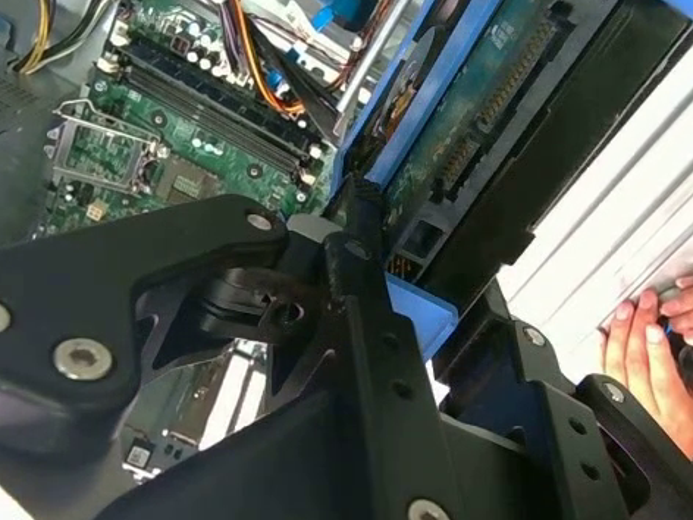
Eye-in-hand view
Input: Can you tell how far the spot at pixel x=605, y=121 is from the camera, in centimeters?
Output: About 10.5 cm.
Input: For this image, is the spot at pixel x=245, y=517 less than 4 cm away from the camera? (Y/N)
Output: N.
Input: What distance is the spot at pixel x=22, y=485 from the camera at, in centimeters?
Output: About 6.4 cm.
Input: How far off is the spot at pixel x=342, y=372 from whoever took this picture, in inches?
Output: About 3.4 in.
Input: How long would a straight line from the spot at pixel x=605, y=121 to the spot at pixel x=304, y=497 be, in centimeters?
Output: About 8.3 cm.
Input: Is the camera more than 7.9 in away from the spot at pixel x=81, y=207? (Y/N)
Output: Y.
